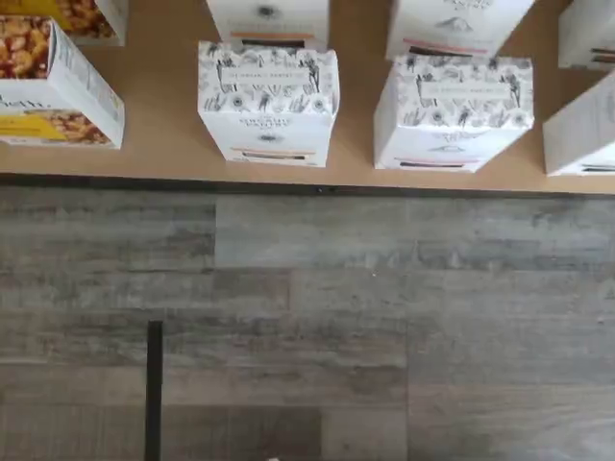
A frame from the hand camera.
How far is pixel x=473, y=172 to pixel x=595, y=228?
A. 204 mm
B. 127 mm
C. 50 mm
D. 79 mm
A
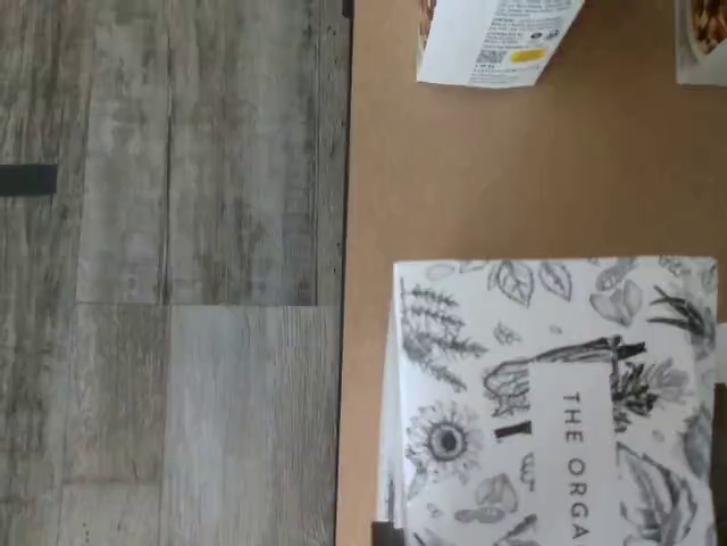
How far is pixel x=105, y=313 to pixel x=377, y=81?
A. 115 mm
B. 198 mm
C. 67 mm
B
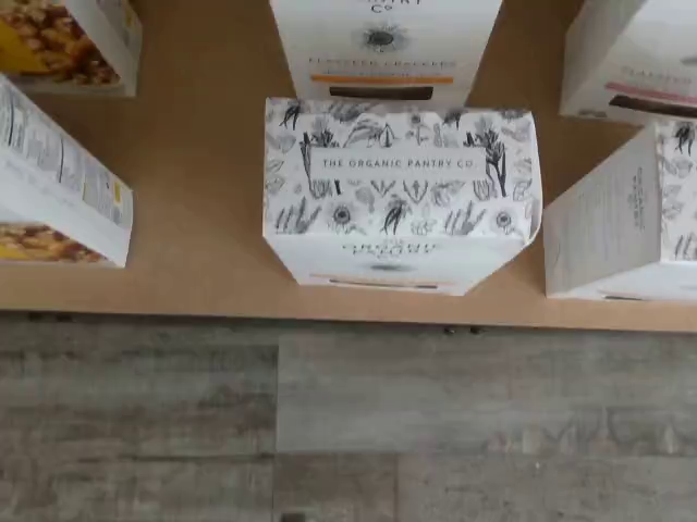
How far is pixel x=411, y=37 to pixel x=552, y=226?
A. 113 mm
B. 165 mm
B
